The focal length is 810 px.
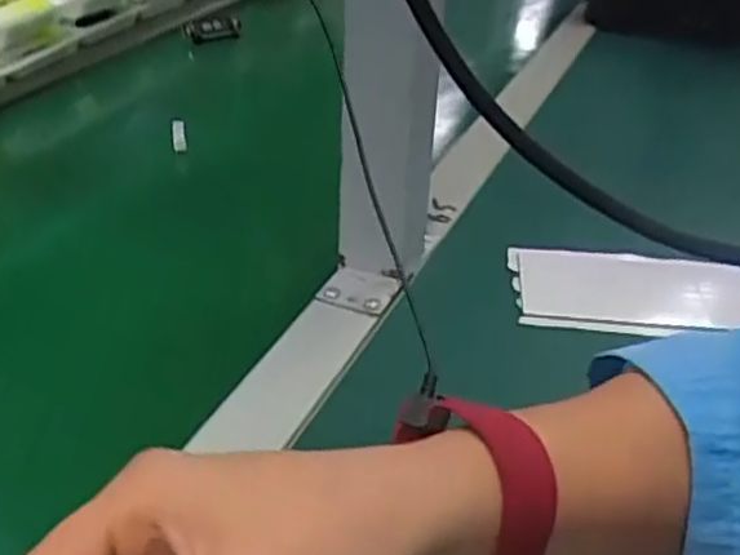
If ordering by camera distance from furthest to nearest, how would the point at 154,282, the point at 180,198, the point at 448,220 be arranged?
the point at 154,282 > the point at 180,198 > the point at 448,220

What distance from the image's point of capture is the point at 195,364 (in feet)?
3.15

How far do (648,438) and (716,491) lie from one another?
0.090 ft

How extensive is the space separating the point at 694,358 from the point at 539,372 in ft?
0.52

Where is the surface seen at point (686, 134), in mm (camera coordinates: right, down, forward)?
(391, -177, 1028)

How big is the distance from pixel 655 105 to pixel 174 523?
0.87m

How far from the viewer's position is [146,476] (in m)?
0.22

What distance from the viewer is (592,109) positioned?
0.92m

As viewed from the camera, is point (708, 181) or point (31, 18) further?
point (708, 181)

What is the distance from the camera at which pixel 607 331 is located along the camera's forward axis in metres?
0.44

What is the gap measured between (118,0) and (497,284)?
66.7cm

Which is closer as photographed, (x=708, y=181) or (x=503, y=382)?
(x=503, y=382)

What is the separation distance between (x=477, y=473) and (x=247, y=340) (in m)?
0.70

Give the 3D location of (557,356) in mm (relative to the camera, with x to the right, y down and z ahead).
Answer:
(102, 43, 448)

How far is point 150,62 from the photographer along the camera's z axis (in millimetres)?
961

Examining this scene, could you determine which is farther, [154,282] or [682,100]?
[682,100]

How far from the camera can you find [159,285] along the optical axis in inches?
34.59

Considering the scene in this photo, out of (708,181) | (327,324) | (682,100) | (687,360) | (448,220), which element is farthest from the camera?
(708,181)

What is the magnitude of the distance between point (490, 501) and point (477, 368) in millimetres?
235

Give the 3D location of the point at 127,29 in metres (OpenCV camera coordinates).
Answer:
(-0.284, -0.291, 0.932)

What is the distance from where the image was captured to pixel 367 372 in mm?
416

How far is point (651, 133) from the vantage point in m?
1.00

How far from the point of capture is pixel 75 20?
852 millimetres
